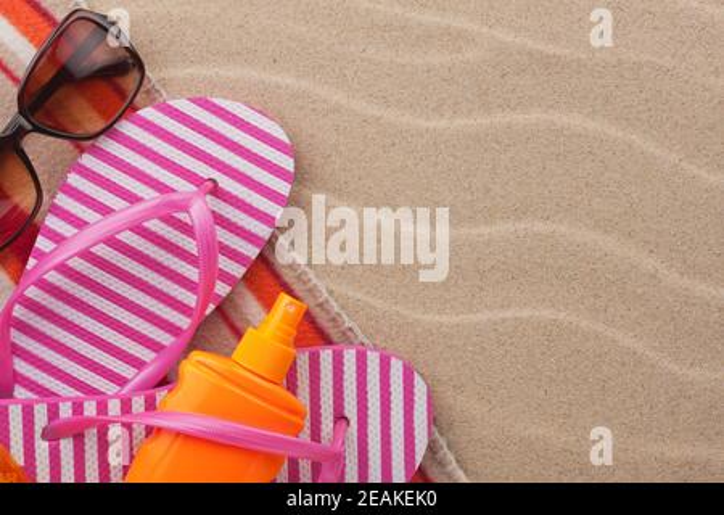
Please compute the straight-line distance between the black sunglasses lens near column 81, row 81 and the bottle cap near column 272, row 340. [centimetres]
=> 15.5cm
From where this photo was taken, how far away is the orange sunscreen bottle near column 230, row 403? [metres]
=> 0.567m
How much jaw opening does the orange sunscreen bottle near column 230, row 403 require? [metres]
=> 0.059m
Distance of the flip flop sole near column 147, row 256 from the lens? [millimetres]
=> 623mm
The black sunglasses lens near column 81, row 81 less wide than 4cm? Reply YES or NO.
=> NO
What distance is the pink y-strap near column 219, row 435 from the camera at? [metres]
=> 0.559m
